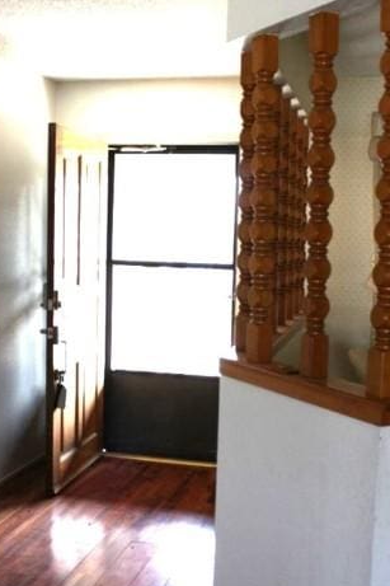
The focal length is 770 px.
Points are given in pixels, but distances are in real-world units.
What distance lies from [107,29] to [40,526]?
97.8 inches

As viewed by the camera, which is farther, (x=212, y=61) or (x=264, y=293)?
(x=212, y=61)

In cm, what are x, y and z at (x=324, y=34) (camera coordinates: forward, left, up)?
(221, -37, 73)

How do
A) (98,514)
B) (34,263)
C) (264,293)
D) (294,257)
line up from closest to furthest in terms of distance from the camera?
(264,293) → (294,257) → (98,514) → (34,263)

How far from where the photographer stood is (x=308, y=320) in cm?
227

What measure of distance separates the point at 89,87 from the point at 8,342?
5.84ft

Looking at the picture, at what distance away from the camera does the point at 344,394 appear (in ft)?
6.66

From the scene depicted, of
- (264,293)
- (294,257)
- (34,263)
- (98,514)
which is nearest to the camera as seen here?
(264,293)

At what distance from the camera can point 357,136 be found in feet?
15.2

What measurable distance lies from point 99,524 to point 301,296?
156 centimetres

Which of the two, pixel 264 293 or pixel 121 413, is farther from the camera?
pixel 121 413

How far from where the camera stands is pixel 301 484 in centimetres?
219

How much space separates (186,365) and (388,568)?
320cm

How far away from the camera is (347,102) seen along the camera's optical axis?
466 centimetres

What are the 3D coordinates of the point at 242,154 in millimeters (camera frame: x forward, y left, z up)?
(2683, -162, 479)

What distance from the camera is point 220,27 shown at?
3.62 m

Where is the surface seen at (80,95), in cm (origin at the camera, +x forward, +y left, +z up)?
(506, 75, 129)

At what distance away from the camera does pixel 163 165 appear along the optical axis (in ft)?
16.6

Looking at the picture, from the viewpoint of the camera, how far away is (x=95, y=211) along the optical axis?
4.84m

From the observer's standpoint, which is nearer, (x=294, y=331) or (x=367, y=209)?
(x=294, y=331)

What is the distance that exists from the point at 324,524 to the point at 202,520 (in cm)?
204

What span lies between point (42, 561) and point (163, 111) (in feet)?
9.30

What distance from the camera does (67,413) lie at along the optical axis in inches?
175
